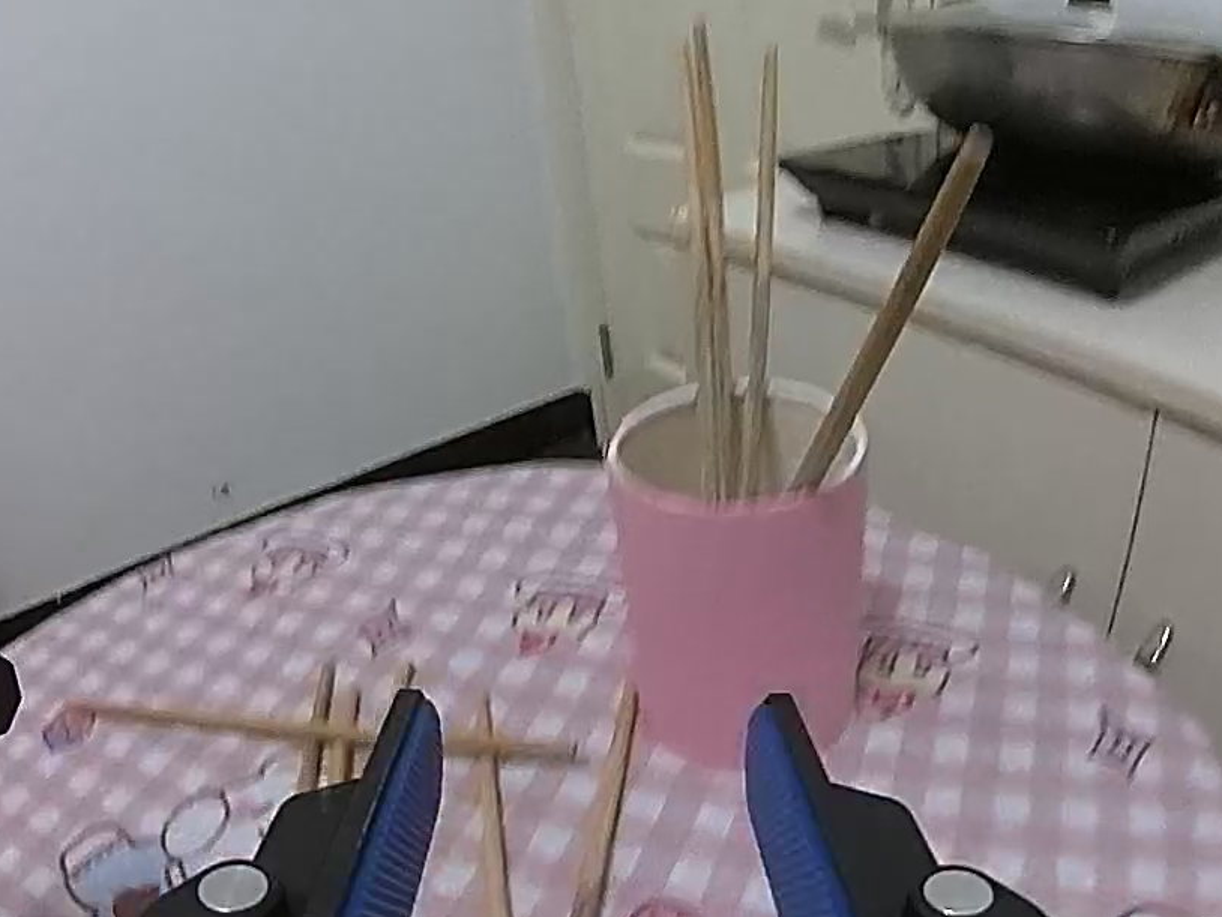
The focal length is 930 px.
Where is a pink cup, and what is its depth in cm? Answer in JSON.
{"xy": [745, 601], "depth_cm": 26.4}
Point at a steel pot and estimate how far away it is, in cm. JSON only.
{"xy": [1062, 80], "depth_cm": 47.0}
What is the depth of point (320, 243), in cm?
158.7
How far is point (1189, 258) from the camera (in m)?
0.51
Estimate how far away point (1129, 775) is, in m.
0.27
